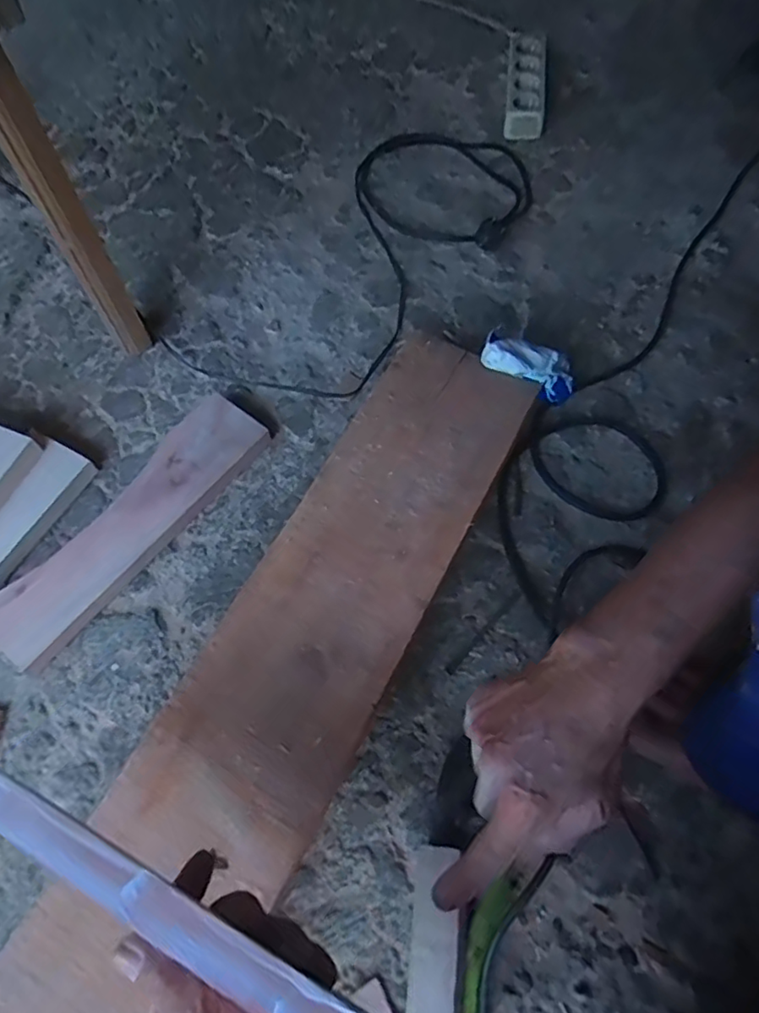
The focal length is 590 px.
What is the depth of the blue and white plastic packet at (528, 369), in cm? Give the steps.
Edge pixels: (485, 341), (572, 389)
Physical size ~ 10.3 cm
Apparent size = sqrt((572 - 485)**2 + (389 - 341)**2) = 99 px
Distance = focal length * physical size / apparent size = 590 * 10.3 / 99 = 61.4 cm
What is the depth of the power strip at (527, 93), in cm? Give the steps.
Edge pixels: (529, 33), (523, 140)
Physical size ~ 16.3 cm
Apparent size = sqrt((529 - 523)**2 + (140 - 33)**2) = 107 px
Distance = focal length * physical size / apparent size = 590 * 16.3 / 107 = 89.9 cm
